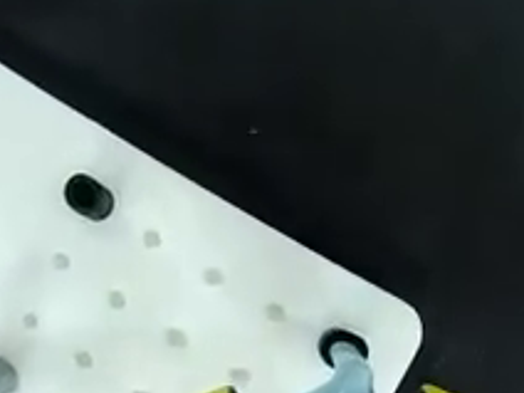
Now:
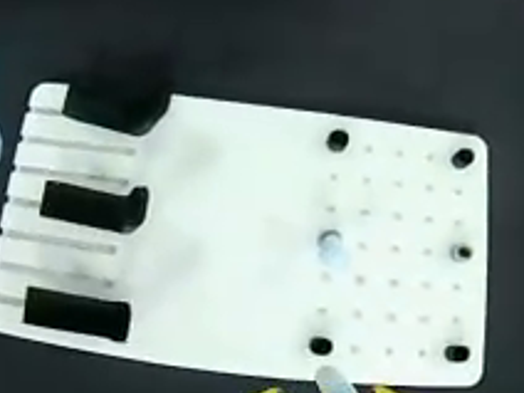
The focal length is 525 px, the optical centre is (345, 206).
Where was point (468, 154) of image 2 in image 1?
[356, 344]
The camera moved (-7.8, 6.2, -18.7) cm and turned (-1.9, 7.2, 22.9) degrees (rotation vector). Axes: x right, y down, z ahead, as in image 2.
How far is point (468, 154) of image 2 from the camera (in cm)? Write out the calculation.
Same point in image 1: (356, 344)
Lens distortion: small
Without the rotation = (356, 344) rotated by (1.9, -7.2, -22.9) degrees = (341, 324)
Disparity in y = 324 − 154 = 170 px
Pixels from centre = 324 − 206 = 118 px
Depth = (focal length × move down − pixels from centre × move ahead) / disparity = (525 × 6.2 − 118 × (-18.7)) / 170 = (3255 − (-2206.6)) / 170 = 5461.6 / 170 = 32.1 cm
